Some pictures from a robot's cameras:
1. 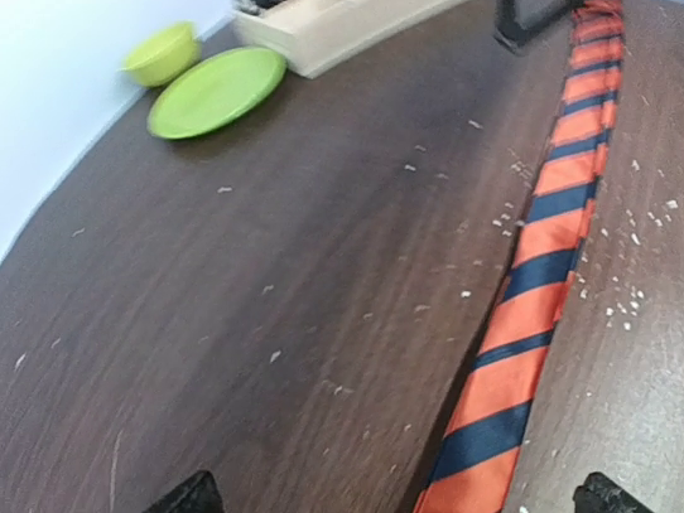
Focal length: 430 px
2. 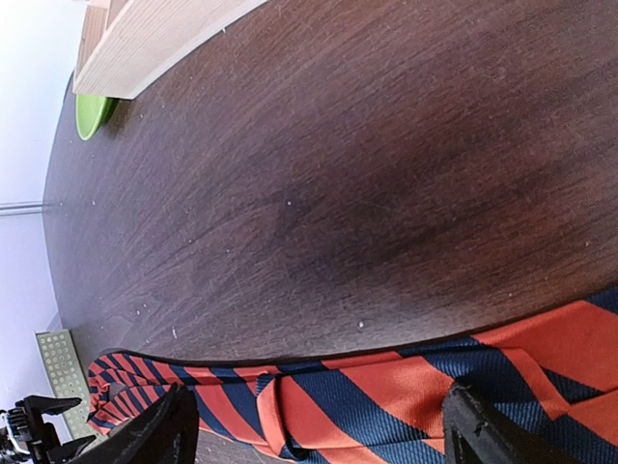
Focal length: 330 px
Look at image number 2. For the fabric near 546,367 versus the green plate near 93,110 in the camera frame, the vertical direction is down.
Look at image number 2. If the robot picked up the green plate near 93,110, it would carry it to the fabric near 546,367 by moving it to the right in the frame.
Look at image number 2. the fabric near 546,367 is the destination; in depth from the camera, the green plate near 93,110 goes closer
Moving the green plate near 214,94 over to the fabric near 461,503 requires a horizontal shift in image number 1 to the right.
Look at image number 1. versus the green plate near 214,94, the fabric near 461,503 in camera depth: closer
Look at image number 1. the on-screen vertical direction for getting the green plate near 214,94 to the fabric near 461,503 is down
